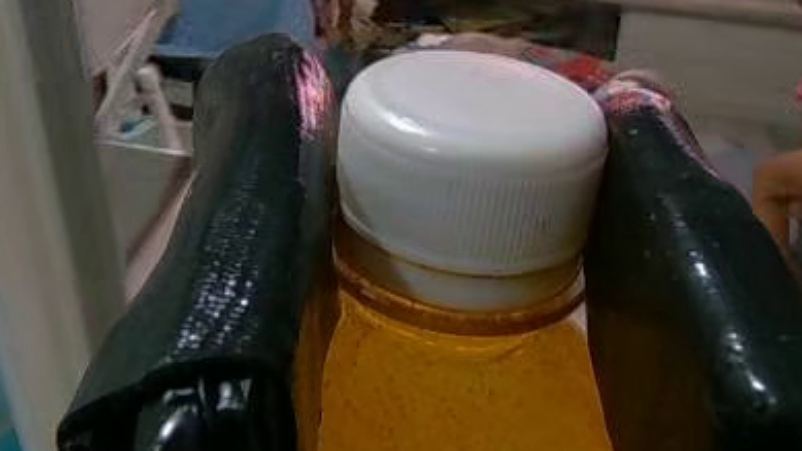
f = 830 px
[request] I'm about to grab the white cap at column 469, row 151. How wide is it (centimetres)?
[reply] 2.6
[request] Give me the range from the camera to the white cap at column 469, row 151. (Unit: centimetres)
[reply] 7.7
